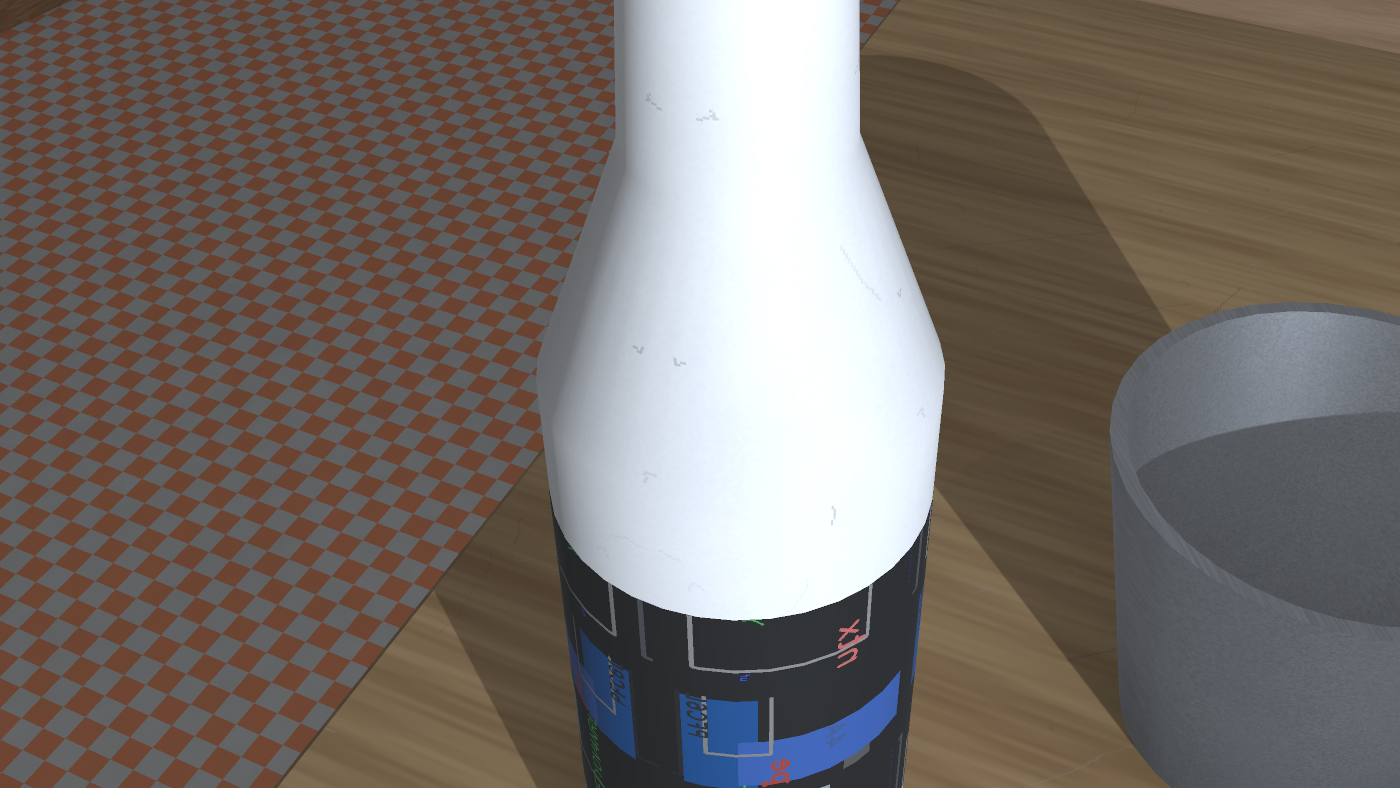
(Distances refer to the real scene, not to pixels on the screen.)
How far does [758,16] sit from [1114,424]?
0.154m

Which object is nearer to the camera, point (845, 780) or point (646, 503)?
point (646, 503)

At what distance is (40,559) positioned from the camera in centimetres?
162.9

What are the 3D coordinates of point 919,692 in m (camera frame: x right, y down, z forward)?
(0.049, 0.067, 0.365)

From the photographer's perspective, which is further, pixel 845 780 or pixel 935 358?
pixel 845 780

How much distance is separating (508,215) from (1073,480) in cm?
167.8

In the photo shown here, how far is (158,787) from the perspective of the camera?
1428 mm

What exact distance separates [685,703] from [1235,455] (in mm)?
162

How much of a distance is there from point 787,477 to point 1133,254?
292mm

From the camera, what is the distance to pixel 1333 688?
0.944ft

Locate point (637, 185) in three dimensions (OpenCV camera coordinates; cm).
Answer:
(-0.8, -2.6, 20.7)

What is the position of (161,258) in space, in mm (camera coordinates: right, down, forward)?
(-658, -165, 1990)

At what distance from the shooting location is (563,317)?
8.96 inches

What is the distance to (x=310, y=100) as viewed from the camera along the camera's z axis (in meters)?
2.246

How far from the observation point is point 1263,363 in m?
0.342

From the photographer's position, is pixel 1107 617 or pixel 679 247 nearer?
pixel 679 247

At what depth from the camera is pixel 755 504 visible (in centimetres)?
21.8

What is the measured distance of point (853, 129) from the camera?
20.5cm

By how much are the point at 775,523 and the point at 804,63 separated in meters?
0.063

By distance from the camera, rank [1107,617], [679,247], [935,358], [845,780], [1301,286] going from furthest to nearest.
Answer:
[1301,286]
[1107,617]
[845,780]
[935,358]
[679,247]

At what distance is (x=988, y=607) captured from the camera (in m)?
0.382

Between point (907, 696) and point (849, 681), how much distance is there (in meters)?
0.028

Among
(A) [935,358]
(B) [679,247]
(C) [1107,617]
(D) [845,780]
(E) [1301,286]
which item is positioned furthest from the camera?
(E) [1301,286]
